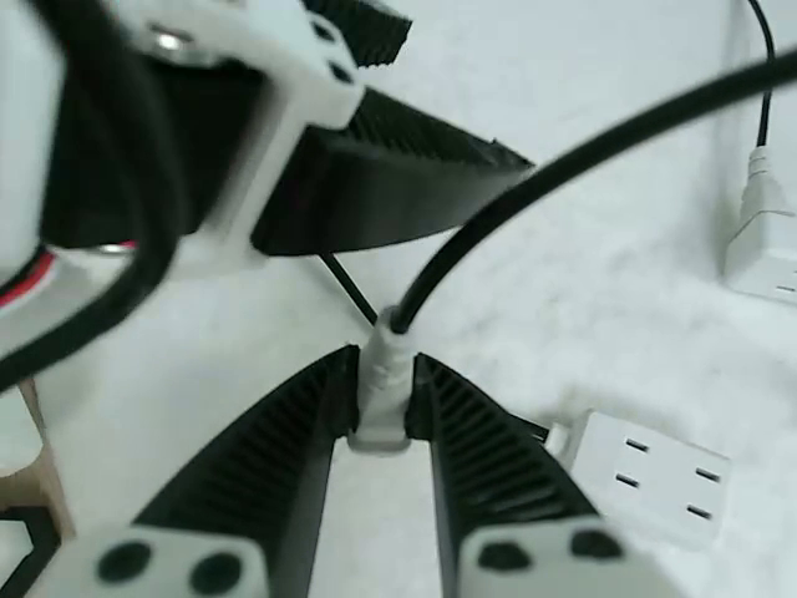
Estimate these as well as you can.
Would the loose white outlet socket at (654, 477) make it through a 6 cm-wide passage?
yes

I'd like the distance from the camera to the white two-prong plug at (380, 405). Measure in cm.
approx. 12.5 cm

